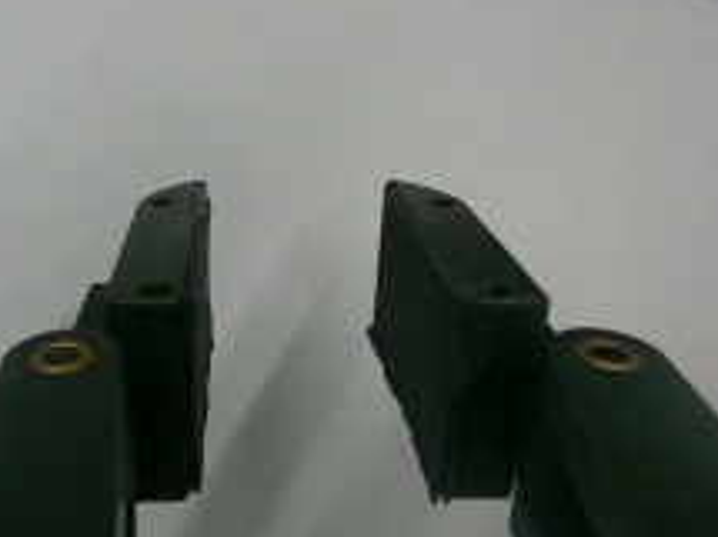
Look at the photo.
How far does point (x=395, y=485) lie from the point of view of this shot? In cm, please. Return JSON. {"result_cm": 12.7}
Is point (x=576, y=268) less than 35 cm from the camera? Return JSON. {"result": true}
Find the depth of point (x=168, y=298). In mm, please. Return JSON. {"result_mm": 77}
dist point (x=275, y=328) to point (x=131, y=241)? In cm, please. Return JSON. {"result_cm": 5.1}
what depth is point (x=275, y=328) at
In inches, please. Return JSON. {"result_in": 5.3}
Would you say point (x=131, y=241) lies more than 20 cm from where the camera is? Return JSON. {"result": false}
